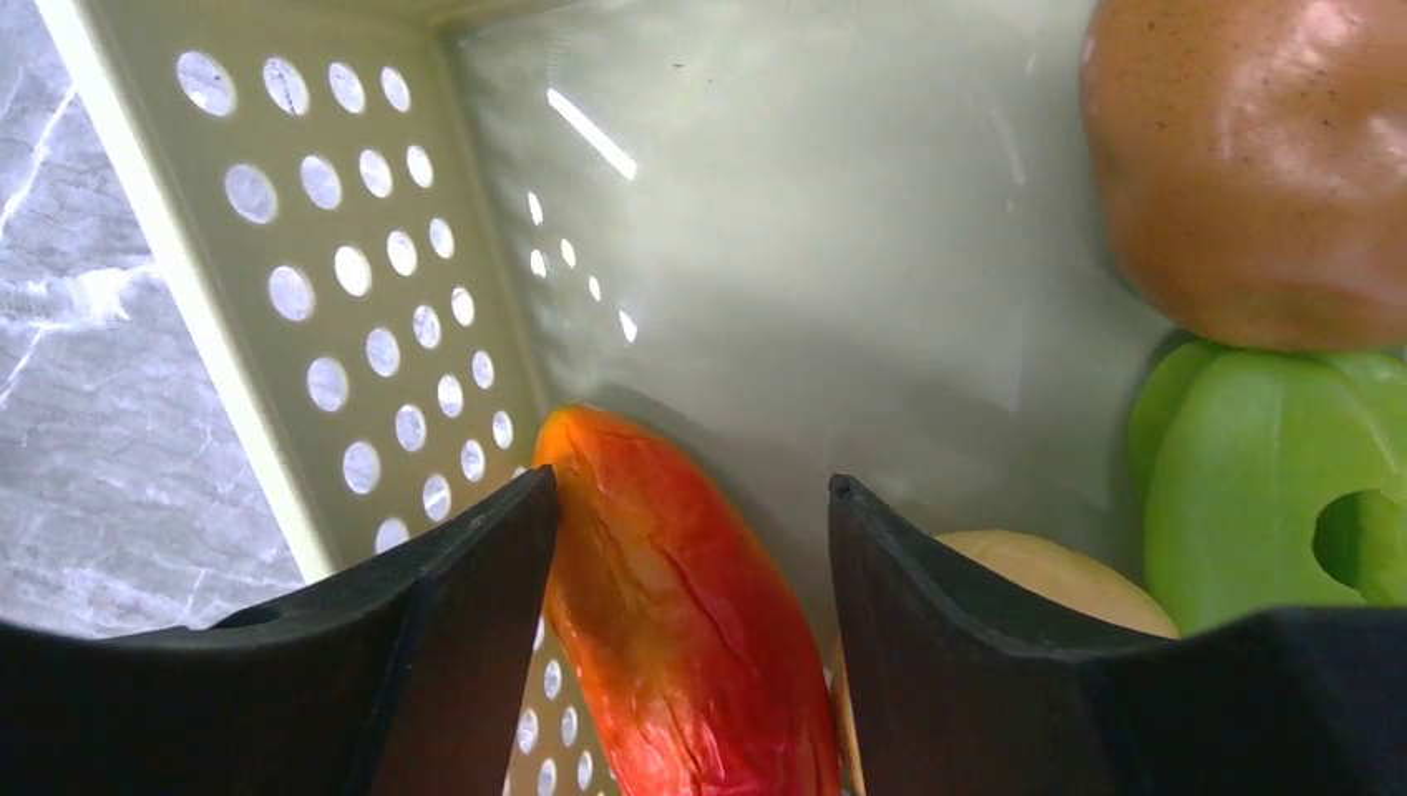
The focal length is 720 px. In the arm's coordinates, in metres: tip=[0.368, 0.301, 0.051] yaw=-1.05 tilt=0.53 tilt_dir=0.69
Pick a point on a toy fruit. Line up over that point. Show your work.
Toy fruit: pixel (676, 621)
Spot straight below the gripper: (689, 483)
Offset right in the picture ~ -0.001 m
Offset up in the picture ~ -0.021 m
Picture right, in the arm's axes = (cos(yaw), sin(yaw)) = (cos(-1.05), sin(-1.05)) = (0.498, -0.867)
Picture up, in the arm's axes = (-sin(yaw), cos(yaw)) = (0.867, 0.498)
Move = offset right * picture right + offset up * picture up = -0.001 * (0.498, -0.867) + (-0.021) * (0.867, 0.498) = (-0.019, -0.010) m
Target = tip + move = (0.368, 0.301) + (-0.019, -0.010) = (0.349, 0.291) m
Length of the move = sqrt((-0.019)**2 + (-0.010)**2) = 0.021 m
Lined up before moving (within 0.02 m)? 0.021 >= 0.02, so no
